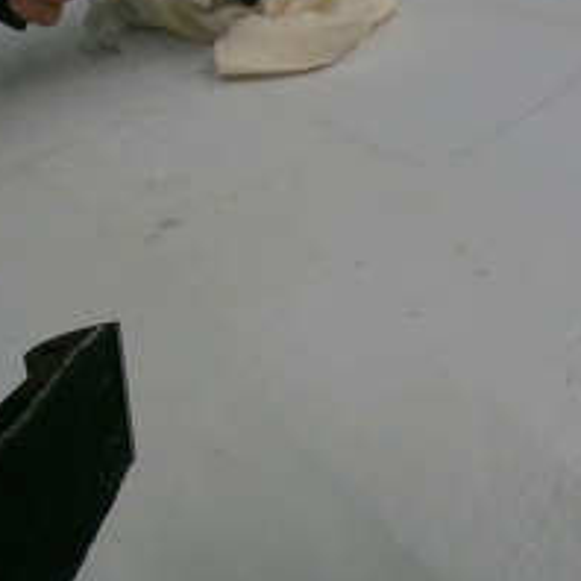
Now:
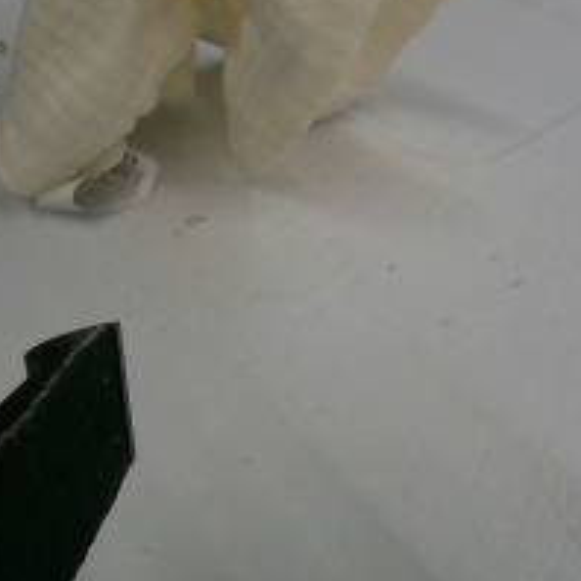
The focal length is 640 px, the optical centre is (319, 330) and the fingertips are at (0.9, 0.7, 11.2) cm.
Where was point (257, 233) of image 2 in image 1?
[229, 235]
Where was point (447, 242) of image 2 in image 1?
[413, 236]
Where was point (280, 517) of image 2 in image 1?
[250, 505]
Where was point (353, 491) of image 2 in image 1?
[320, 477]
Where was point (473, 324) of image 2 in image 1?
[438, 313]
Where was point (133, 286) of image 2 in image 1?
[108, 288]
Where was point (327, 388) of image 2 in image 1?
[295, 380]
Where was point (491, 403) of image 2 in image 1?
[454, 388]
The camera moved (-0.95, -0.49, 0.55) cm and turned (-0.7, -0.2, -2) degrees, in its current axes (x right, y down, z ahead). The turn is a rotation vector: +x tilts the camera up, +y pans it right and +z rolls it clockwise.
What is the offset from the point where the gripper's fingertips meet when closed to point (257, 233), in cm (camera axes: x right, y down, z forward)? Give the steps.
Same point in image 1: (229, 235)
Lens distortion: small
Without the rotation = (229, 235) rotated by (0.7, 0.2, 2) degrees = (235, 224)
Disparity in x = 235 − 257 = -22 px
Pixels from centre = 235 − 319 = -84 px
Depth = (focal length × move right − pixels from centre × move ahead) ÷ disparity = (640 × (-0.95) − (-84) × 0.55) ÷ (-22) = (-608 − (-46.2)) ÷ (-22) = -561.8 ÷ (-22) = 25.5 cm
Right of the camera = (x − centre x) × depth ÷ focal length = (257 − 319) × 25.5 ÷ 640 = -2.5 cm
Down from the camera = (y − centre y) × depth ÷ focal length = (233 − 330) × 25.5 ÷ 640 = -3.9 cm
From the fingertips = (right, down, depth) − fingertips = (-2.5, -3.9, 25.5) − (0.9, 0.7, 11.2) = (-3.4, -4.6, 14.3) cm
Between the fingers? no
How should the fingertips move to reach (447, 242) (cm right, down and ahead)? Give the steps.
Same point in image 1: (413, 236)
Lens distortion: small
Without the rotation = (413, 236) rotated by (0.7, 0.2, 2) degrees = (419, 231)
Disparity in x = 419 − 447 = -28 px
Pixels from centre = 419 − 319 = 100 px
Depth = (focal length × move right − pixels from centre × move ahead) ÷ disparity = (640 × (-0.95) − 100 × 0.55) ÷ (-28) = (-608 − 55) ÷ (-28) = -663 ÷ (-28) = 23.7 cm
Right of the camera = (x − centre x) × depth ÷ focal length = (447 − 319) × 23.7 ÷ 640 = 4.7 cm
Down from the camera = (y − centre y) × depth ÷ focal length = (242 − 330) × 23.7 ÷ 640 = -3.3 cm
From the fingertips = (right, down, depth) − fingertips = (4.7, -3.3, 23.7) − (0.9, 0.7, 11.2) = (3.8, -4.0, 12.5) cm
Between the fingers? no
